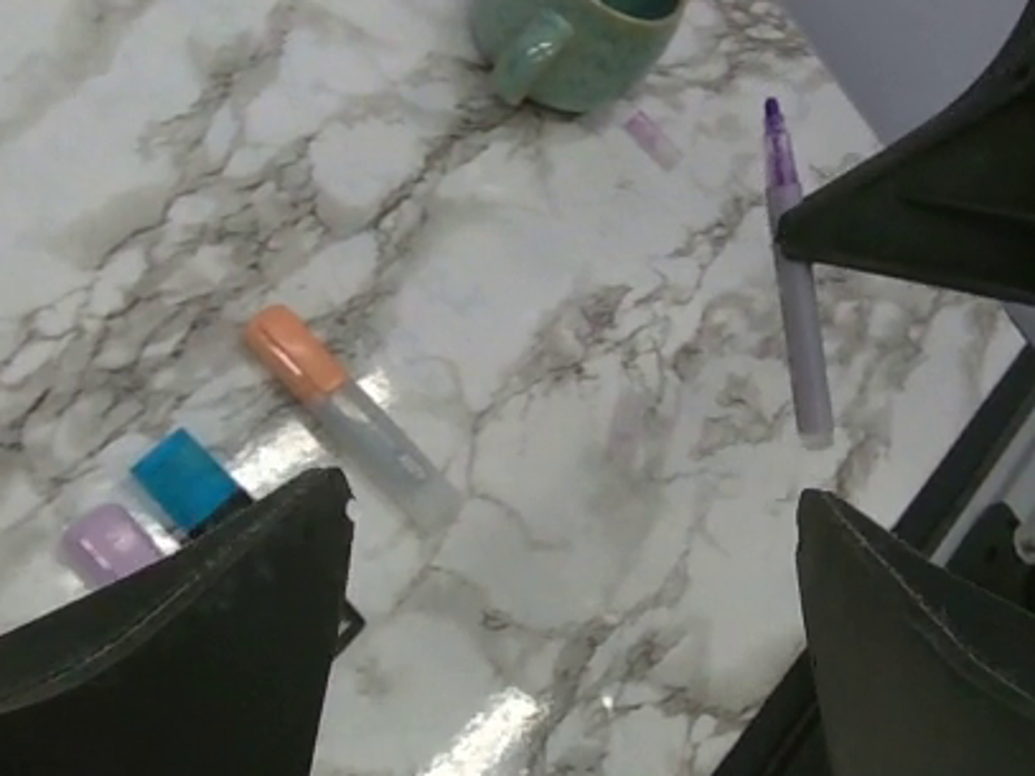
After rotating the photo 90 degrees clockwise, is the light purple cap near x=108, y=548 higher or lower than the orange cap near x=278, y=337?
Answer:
higher
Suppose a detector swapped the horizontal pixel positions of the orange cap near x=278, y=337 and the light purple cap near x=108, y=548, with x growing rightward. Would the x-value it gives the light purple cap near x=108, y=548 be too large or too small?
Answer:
too large
